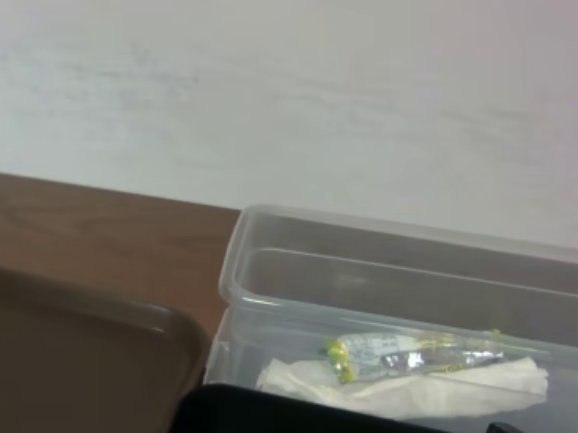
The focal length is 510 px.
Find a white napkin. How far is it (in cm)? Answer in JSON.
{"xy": [504, 386], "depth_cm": 33.7}
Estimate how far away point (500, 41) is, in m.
0.49
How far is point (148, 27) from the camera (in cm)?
54.0
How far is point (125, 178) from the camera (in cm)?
63.0
